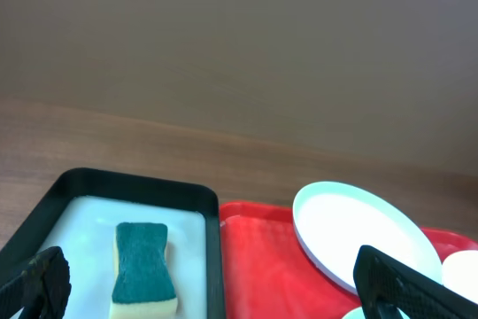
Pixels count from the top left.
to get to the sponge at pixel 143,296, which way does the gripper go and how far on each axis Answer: 54 mm left, 128 mm down, 88 mm forward.
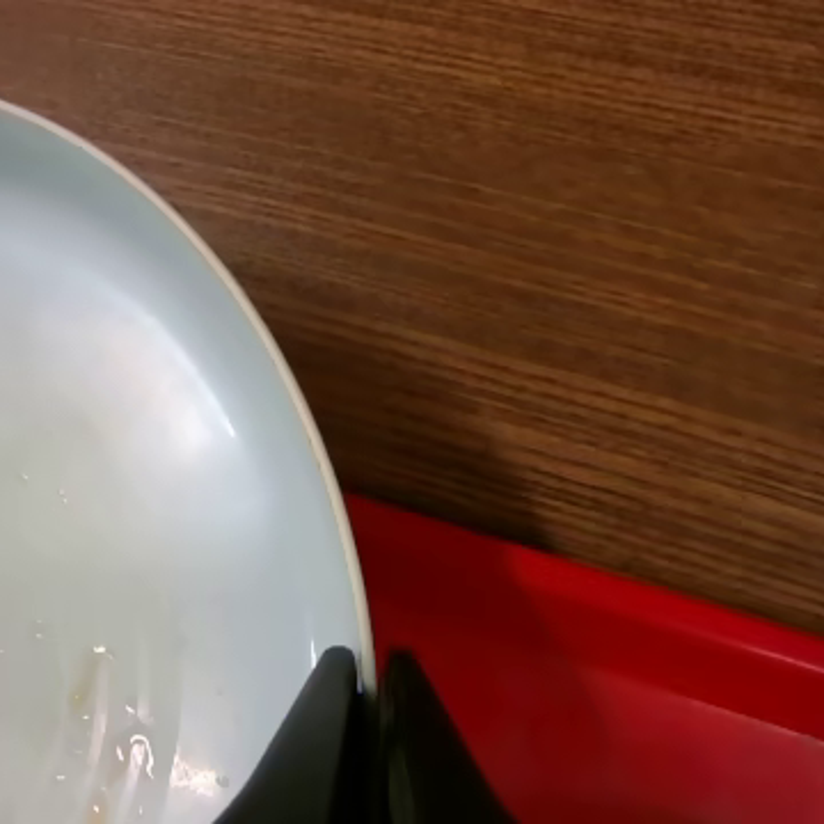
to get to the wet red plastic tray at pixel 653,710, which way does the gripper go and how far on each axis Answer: 47 mm right, 24 mm down, 18 mm forward.
